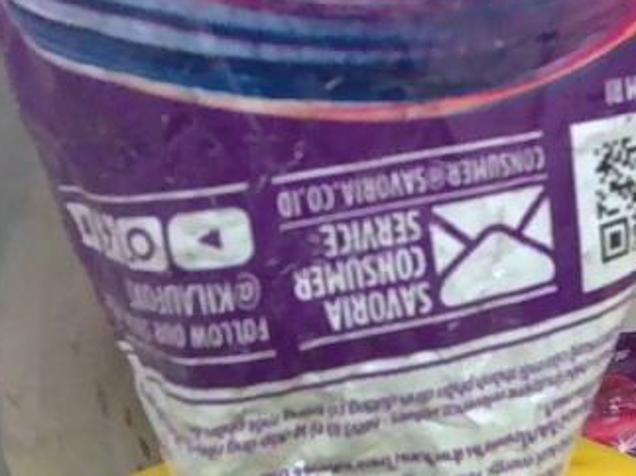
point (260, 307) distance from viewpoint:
5 centimeters.
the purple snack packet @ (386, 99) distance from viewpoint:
5 centimeters.
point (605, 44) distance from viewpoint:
5 centimeters.
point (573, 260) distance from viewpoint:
6 centimeters.
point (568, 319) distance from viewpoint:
6 centimeters.
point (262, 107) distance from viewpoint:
5 centimeters.
